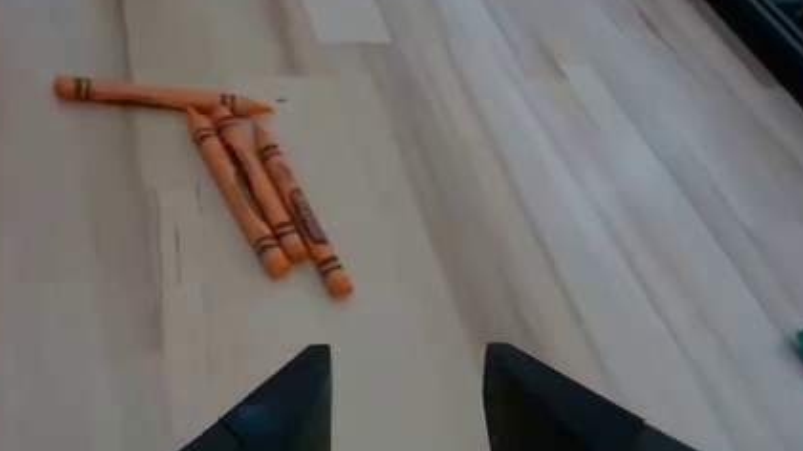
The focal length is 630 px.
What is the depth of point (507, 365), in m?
0.095
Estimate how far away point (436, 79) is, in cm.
32.3
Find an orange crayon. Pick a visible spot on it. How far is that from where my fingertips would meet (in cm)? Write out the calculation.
Where the fingertips would meet: at (406, 368), depth ≈ 10.9 cm
Orange crayon: at (75, 88), depth ≈ 26.4 cm
Ahead = object depth - fingertip depth = 26.4 - 10.9 = 15.5 cm
Right of the fingertips ≈ -12.6 cm
Down from the fingertips ≈ -9.3 cm
Straight-line distance = sqrt(ahead^2 + right^2 + down^2) = sqrt(15.5^2 + (-12.6)^2 + (-9.3)^2) = 22.0 cm
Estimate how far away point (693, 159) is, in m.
0.326
